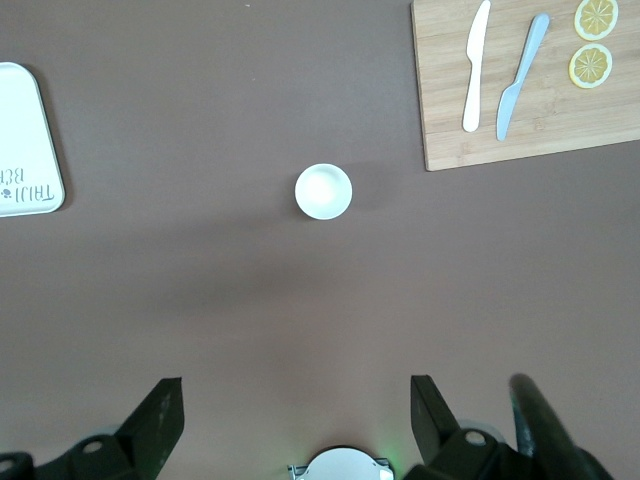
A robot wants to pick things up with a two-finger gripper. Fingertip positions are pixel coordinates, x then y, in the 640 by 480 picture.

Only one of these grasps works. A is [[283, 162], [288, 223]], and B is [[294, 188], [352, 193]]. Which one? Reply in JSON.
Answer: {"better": "B", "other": "slips"}

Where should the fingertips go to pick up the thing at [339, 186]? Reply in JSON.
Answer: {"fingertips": [[293, 187], [353, 189]]}

